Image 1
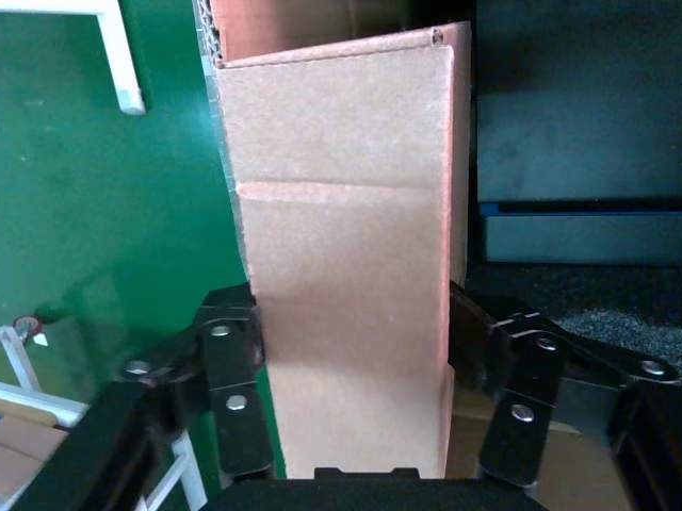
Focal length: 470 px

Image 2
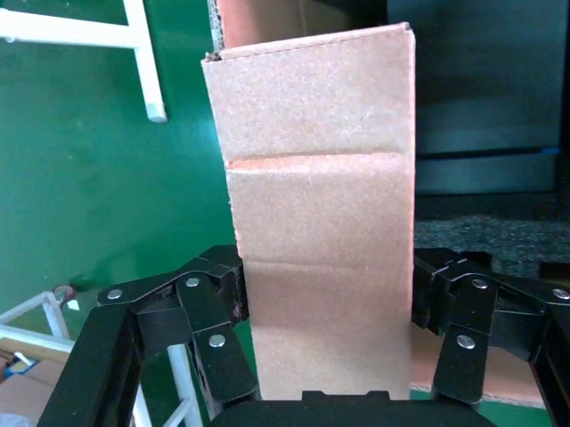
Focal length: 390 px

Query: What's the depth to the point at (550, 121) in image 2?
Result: 15.4 in
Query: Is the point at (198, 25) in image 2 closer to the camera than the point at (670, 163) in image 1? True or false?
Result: False
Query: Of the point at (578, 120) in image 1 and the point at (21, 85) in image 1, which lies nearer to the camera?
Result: The point at (578, 120) in image 1
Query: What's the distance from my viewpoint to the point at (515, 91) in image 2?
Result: 15.6 in
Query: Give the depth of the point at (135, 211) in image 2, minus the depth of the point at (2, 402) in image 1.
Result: 12.8 in
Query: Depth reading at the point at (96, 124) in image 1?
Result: 46.2 in
